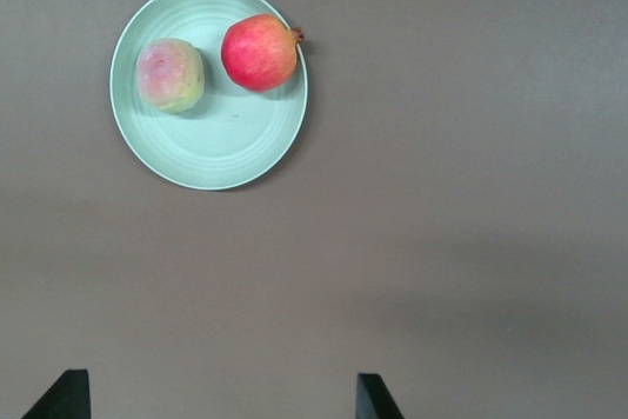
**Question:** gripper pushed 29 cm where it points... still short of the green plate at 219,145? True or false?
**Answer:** true

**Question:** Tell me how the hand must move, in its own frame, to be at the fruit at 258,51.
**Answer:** right: 1.5 cm / up: 19.0 cm / forward: 31.1 cm

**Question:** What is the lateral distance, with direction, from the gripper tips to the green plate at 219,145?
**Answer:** left: 3.0 cm

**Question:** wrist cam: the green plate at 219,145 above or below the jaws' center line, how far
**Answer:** up: 10.0 cm

